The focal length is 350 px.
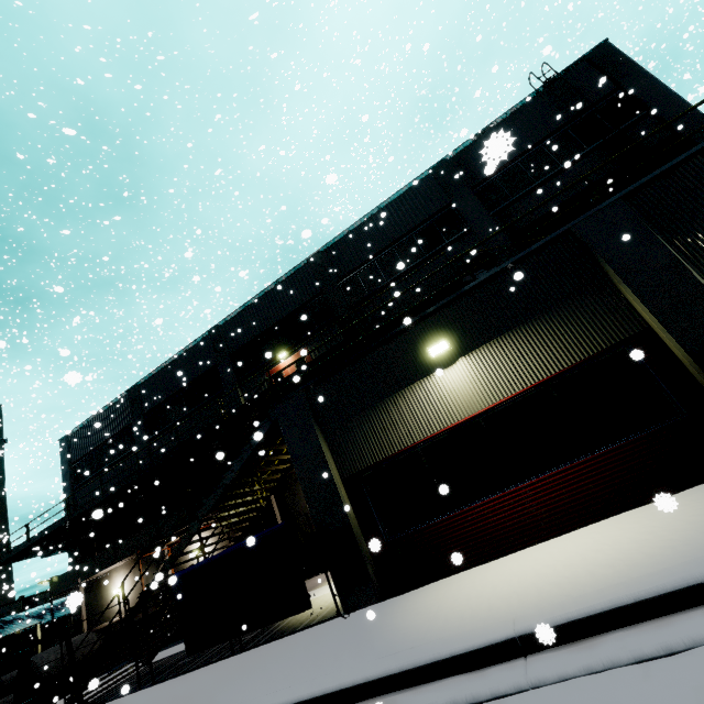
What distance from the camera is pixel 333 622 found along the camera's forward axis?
7039 millimetres

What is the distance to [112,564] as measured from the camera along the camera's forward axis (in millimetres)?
20141

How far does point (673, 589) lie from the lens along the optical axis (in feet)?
10.5

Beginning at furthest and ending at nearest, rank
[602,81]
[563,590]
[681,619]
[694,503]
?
[602,81]
[694,503]
[563,590]
[681,619]

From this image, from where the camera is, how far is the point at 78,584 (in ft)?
70.6

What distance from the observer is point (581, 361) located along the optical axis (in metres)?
6.82

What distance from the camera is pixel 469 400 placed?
7535mm

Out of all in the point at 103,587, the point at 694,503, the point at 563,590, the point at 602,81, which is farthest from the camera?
the point at 103,587

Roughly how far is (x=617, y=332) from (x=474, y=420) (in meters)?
3.14

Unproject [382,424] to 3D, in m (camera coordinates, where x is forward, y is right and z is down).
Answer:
(8.24, 0.71, 1.69)

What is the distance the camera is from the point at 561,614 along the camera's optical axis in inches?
138

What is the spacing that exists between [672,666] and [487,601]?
2.25 m

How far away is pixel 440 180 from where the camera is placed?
694 inches

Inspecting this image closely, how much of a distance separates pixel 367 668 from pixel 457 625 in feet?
3.95

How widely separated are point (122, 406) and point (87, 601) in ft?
40.1

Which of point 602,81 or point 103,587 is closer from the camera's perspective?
point 602,81

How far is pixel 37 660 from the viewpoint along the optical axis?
14.9 metres

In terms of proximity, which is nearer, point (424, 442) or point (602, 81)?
point (424, 442)

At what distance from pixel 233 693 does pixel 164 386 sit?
68.5 feet

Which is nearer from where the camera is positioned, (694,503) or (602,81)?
(694,503)

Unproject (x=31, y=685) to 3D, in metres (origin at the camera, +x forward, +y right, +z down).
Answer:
(15.37, -14.00, 14.57)

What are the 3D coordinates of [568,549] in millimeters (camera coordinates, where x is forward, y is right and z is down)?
(5207, 3197, 2921)

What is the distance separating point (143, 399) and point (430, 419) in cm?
2279
